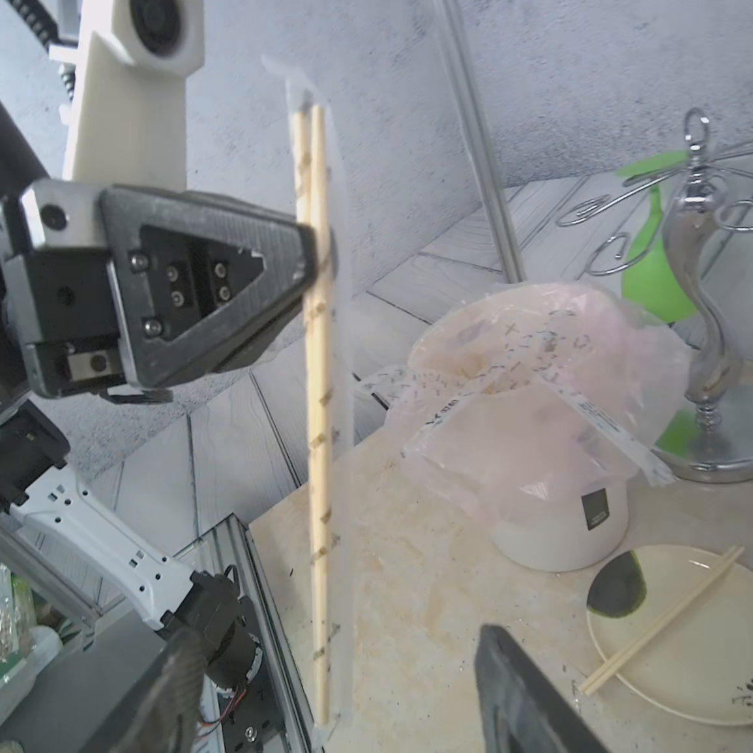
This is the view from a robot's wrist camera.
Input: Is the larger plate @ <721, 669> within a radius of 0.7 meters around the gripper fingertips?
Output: yes
